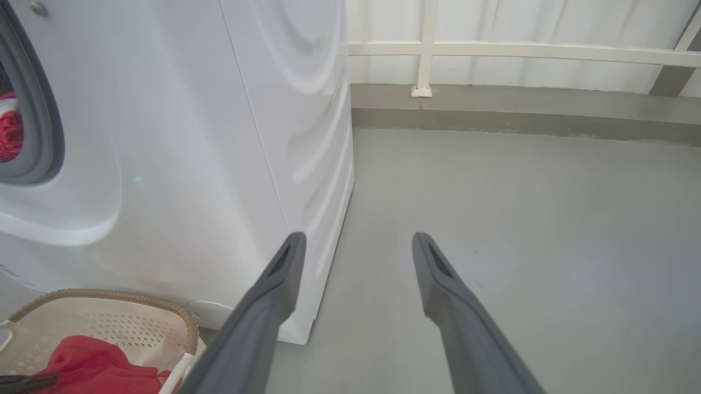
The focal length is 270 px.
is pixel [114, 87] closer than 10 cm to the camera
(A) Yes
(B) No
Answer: B
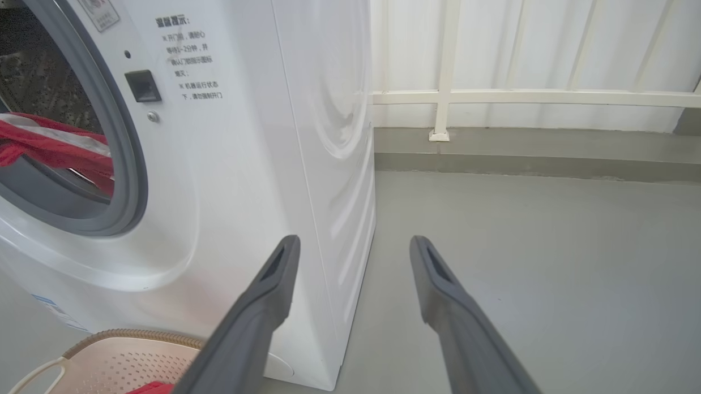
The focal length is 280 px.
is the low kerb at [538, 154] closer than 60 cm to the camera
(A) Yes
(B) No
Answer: B
